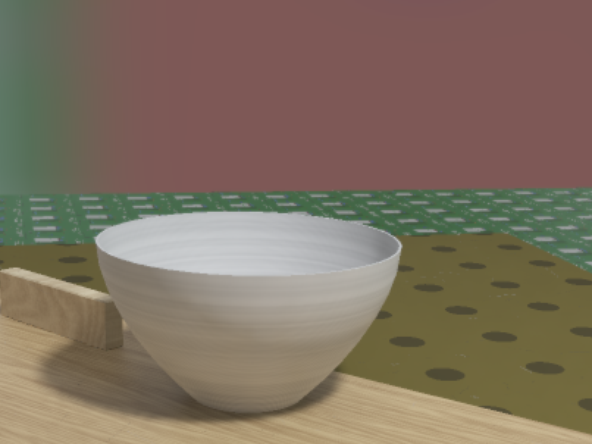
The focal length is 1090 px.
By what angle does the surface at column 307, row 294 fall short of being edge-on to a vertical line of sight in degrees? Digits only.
10
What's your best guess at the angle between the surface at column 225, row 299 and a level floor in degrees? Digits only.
78
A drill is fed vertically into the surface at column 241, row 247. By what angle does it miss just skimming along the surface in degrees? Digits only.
18
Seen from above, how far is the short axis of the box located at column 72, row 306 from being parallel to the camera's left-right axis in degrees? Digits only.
49
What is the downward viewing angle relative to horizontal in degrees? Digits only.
11
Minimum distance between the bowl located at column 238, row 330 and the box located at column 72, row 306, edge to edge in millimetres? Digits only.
38
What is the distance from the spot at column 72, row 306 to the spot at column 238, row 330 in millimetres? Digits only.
165
